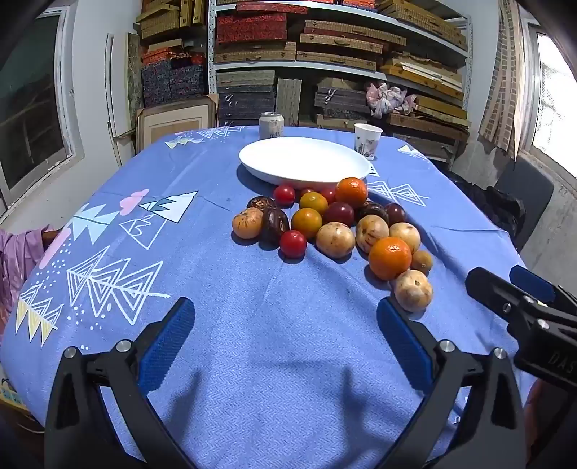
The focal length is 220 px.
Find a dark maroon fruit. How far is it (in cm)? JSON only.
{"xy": [339, 212], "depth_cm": 26.8}
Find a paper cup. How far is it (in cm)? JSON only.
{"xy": [367, 135], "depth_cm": 46.9}
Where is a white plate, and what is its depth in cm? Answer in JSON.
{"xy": [297, 162], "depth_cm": 45.2}
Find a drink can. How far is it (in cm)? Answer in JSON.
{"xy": [271, 122], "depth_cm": 50.1}
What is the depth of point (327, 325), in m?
0.18
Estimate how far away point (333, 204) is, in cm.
27.7
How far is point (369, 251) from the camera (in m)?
0.25
